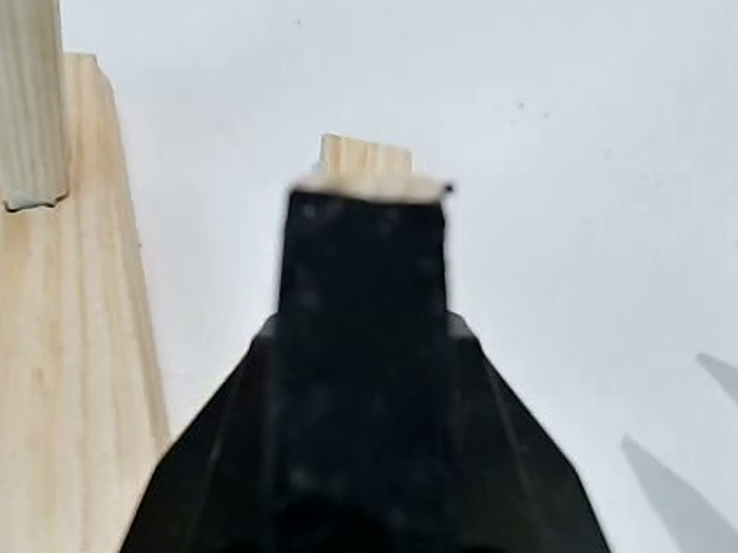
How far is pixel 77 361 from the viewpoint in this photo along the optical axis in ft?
0.452

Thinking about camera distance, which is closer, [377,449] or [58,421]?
[377,449]

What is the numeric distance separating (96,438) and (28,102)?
85 mm

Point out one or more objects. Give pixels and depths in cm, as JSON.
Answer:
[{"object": "upright legs", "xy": [9, 42], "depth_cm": 12.0}]

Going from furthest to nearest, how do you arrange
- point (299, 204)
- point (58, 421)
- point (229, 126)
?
point (229, 126) → point (58, 421) → point (299, 204)

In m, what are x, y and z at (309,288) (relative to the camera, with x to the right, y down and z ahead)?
(-0.008, 0.002, 0.071)

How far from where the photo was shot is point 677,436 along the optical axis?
0.621 ft

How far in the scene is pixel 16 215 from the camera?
154 millimetres

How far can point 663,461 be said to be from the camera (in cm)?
18.4

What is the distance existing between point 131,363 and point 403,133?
0.148 metres

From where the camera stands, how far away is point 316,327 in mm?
68

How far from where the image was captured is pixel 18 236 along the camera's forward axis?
0.151 m

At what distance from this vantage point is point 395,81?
24.7 cm

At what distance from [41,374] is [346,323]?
106 millimetres

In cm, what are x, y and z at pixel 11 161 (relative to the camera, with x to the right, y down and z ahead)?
(-9.7, -3.1, 14.5)

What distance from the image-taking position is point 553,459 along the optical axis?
0.065 metres

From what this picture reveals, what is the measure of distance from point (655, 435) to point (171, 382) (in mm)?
167

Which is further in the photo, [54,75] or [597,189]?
[597,189]
